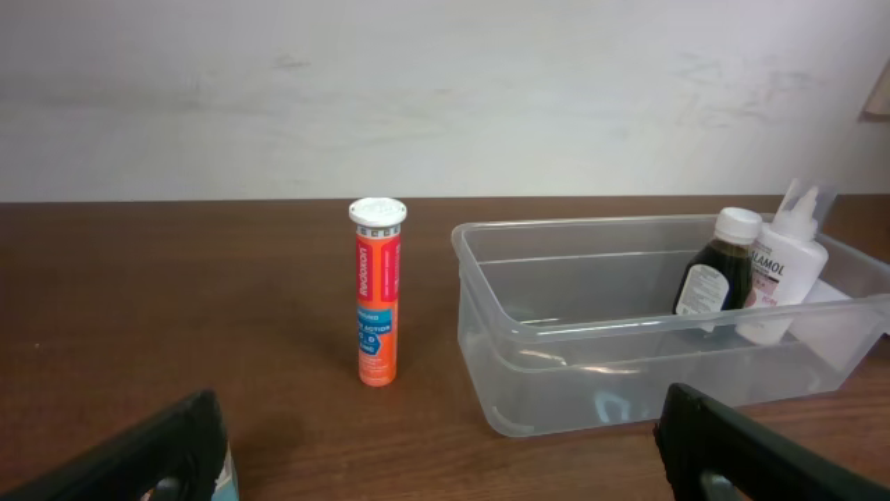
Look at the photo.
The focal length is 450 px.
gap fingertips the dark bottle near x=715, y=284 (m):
0.352
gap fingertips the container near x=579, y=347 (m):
0.181
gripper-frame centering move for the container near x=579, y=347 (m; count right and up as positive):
(0.076, -0.090)
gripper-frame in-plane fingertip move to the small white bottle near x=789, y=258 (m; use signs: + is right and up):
(0.277, -0.092)
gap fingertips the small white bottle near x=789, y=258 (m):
0.386
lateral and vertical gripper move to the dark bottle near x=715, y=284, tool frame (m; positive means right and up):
(0.221, -0.114)
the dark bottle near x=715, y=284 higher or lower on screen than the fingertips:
higher
